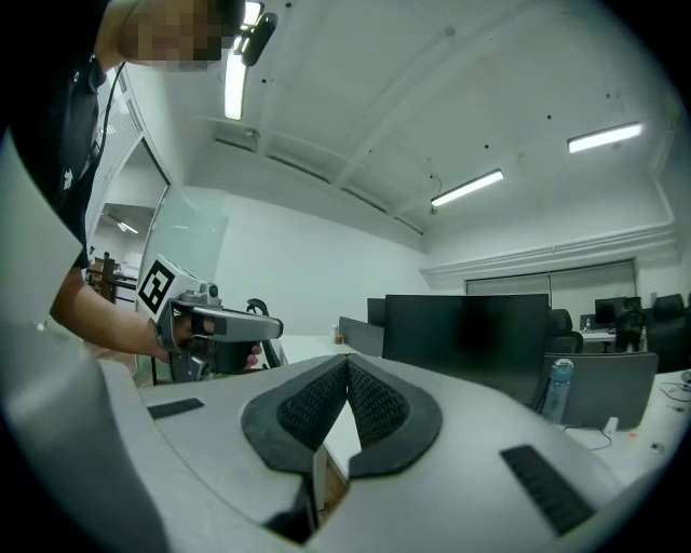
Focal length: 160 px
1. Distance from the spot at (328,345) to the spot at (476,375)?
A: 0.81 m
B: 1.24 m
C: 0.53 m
B
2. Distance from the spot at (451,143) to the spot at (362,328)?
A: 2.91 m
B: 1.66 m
A
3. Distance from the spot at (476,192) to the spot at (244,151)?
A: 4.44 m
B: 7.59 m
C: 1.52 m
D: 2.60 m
A
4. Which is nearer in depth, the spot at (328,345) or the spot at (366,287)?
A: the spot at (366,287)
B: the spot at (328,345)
B
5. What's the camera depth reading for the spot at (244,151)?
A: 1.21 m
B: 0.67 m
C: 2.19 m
C
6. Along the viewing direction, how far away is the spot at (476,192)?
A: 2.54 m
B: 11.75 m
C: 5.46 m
A
